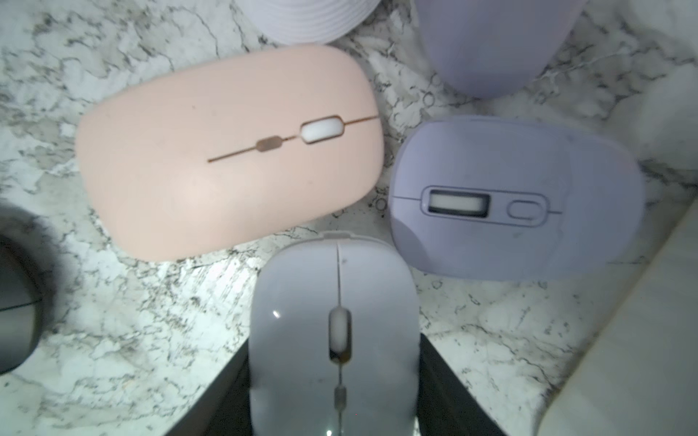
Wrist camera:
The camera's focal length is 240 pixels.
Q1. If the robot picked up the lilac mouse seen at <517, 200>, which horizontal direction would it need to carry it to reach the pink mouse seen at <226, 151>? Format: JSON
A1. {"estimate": "left"}

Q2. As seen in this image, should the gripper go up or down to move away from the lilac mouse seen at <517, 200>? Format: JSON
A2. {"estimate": "down"}

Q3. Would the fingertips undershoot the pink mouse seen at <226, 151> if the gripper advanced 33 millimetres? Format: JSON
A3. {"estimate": false}

